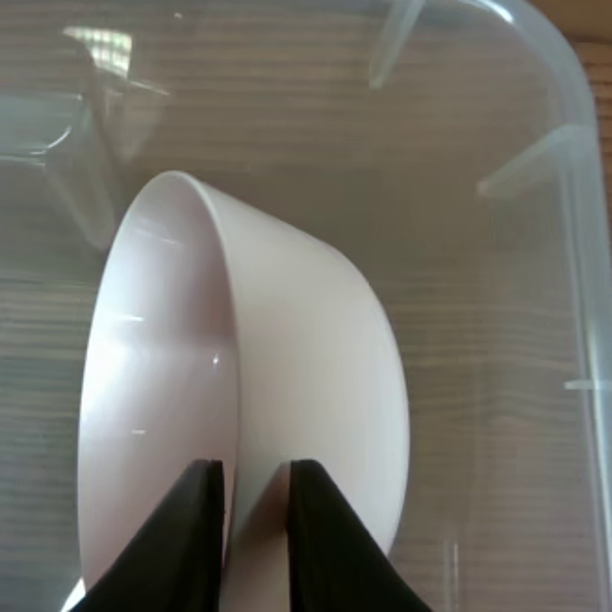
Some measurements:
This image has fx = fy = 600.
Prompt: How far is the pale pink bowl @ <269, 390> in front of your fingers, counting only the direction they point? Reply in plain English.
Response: The gripper's remaining advance to be level with the pale pink bowl @ <269, 390> is 1 cm.

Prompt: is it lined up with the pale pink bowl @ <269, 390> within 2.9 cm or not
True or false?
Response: true

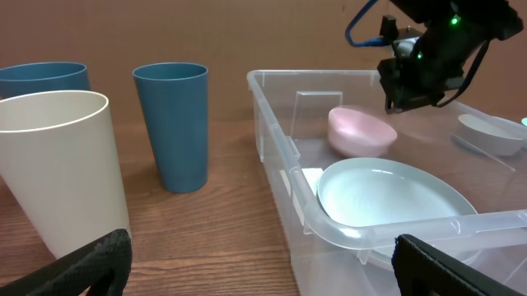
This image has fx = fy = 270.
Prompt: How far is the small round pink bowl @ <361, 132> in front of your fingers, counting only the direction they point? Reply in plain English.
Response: The gripper's remaining advance to be level with the small round pink bowl is 32 cm.

